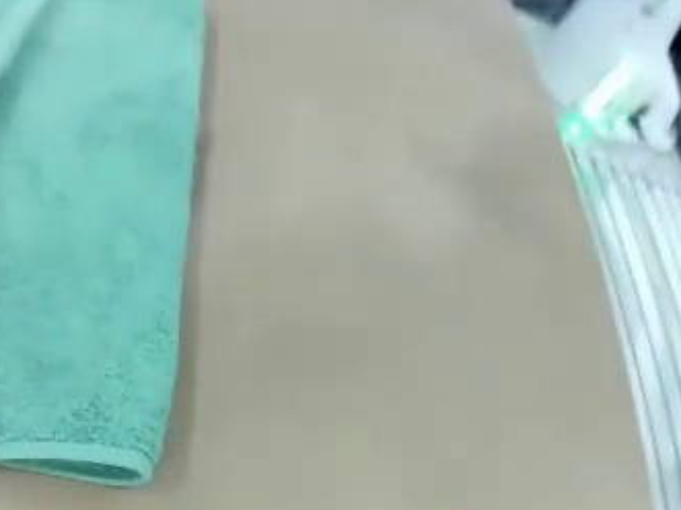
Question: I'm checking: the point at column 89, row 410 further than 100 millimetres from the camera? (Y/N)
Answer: Y

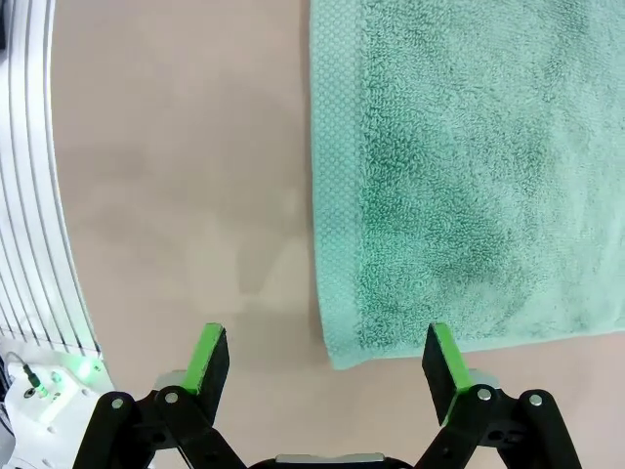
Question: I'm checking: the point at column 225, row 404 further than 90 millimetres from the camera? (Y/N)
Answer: Y

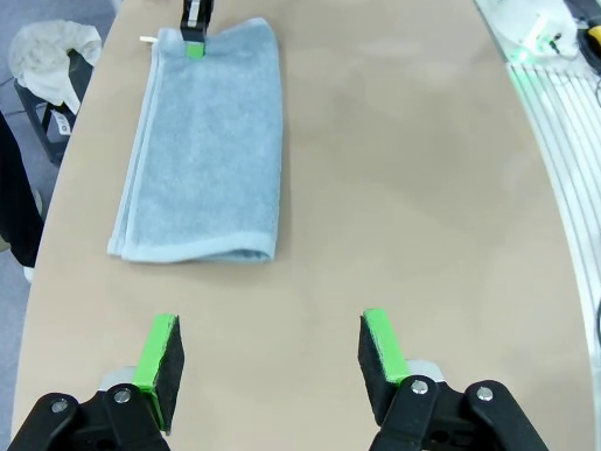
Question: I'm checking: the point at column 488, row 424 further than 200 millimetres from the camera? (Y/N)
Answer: N

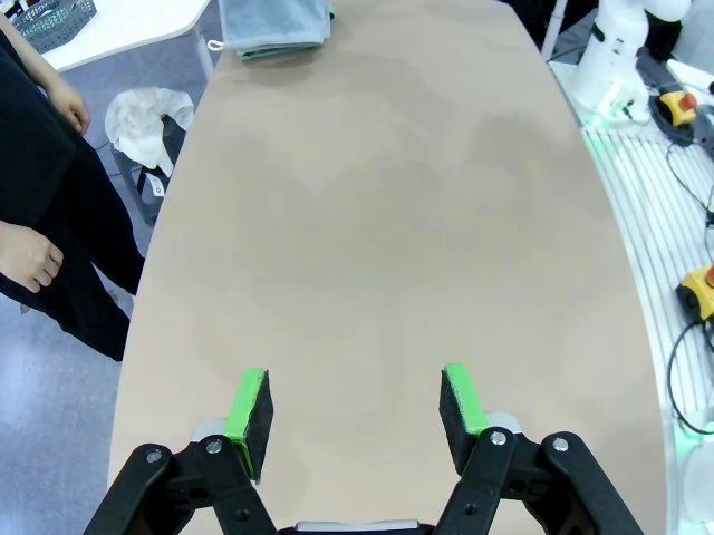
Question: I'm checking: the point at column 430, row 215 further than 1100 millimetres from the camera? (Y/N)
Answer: N

